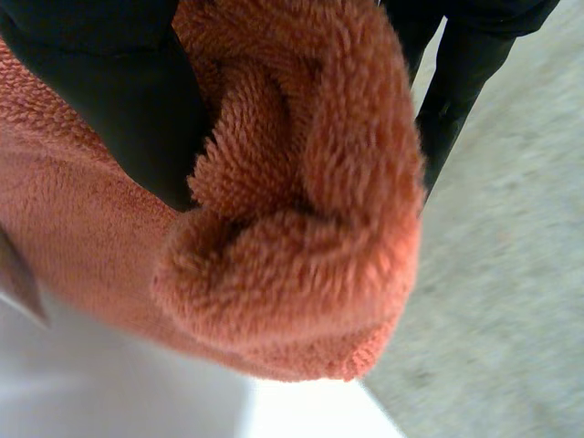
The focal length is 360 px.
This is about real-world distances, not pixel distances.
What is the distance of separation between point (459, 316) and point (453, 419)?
5.28 inches

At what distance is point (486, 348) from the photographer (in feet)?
1.559

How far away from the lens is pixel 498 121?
53.2cm

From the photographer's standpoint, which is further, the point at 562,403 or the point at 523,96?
the point at 523,96

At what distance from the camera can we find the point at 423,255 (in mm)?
532

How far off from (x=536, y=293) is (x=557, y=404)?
0.132m

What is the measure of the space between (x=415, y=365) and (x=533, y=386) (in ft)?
0.461

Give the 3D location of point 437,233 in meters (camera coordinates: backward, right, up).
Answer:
(-0.531, 0.220, -0.025)

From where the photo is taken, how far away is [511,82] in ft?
1.759

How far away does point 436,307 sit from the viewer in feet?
1.672

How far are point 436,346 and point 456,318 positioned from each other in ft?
0.155

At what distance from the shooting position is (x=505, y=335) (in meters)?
0.470

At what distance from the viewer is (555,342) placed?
1.469ft

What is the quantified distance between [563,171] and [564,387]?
278mm

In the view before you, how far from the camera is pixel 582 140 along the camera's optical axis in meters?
0.484

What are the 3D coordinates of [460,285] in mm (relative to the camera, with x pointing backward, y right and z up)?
(-504, 242, -97)

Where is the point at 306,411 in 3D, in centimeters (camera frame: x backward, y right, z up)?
(-33.1, 1.6, -18.2)

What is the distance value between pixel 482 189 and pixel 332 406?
36.4 cm

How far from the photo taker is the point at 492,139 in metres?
0.530
